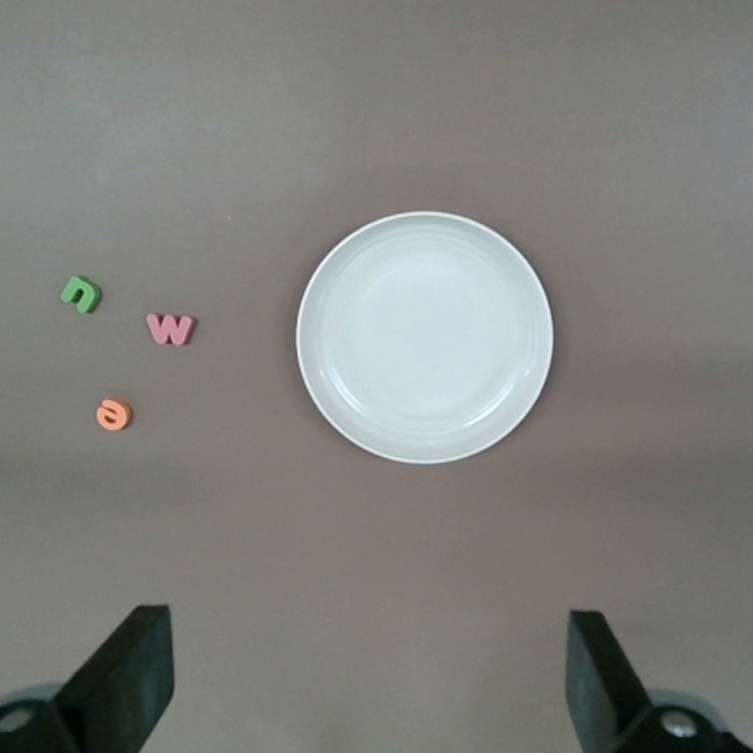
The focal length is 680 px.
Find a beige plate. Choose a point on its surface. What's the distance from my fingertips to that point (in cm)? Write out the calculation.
Where the fingertips would meet: pixel (375, 625), depth ≈ 16.4 cm
Beige plate: pixel (425, 338), depth ≈ 54.3 cm
Ahead = object depth - fingertip depth = 54.3 - 16.4 = 37.9 cm
Right of the fingertips ≈ 1.5 cm
Down from the fingertips ≈ -9.3 cm
Straight-line distance = √(ahead² + right² + down²) = √(37.9² + 1.5² + (-9.3)²) = 39.1 cm
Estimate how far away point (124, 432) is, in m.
0.571
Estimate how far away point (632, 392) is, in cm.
55.4
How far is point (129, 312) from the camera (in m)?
0.547
